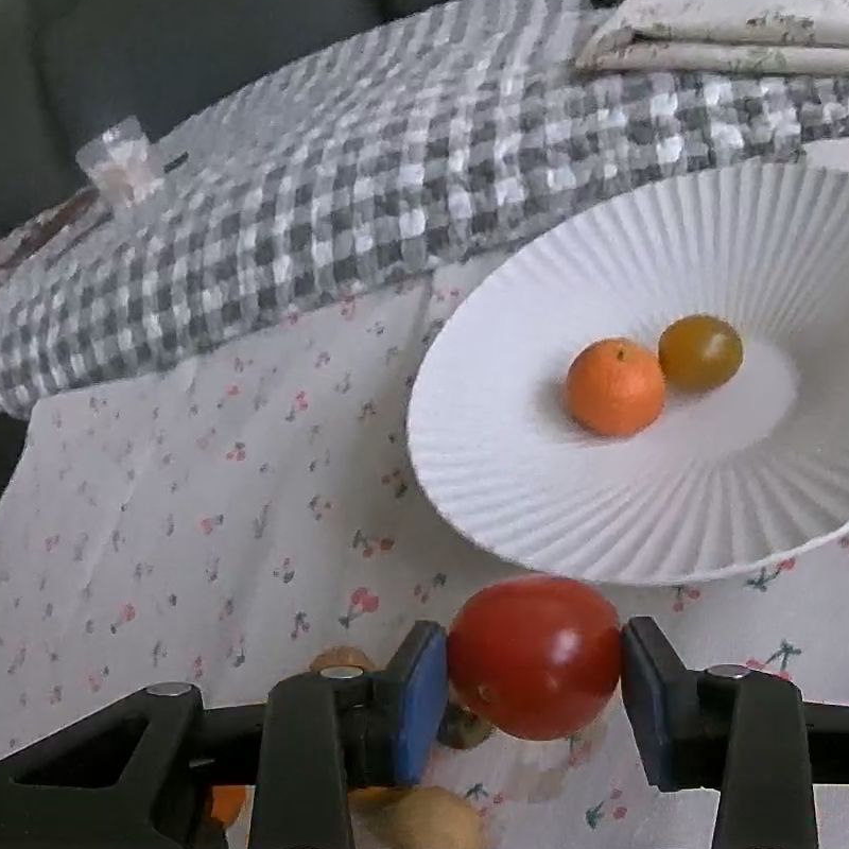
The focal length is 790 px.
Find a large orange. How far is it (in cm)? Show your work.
Pixel: (613, 391)
Opposite edges: (566, 387), (664, 387)
Span in the image = 664 - 566 = 98 px
Physical span ≈ 3.6 cm
Depth = focal length × physical span / span in the image = 790 × 3.6 / 98 = 29.0 cm
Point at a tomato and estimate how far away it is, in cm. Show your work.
Pixel: (531, 650)
Opposite edges: (534, 575), (534, 739)
Span in the image = 739 - 575 = 164 px
Physical span ≈ 3.0 cm
Depth = focal length × physical span / span in the image = 790 × 3.0 / 164 = 14.5 cm
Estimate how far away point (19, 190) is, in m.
1.06
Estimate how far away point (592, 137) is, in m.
0.41
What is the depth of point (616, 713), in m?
0.23
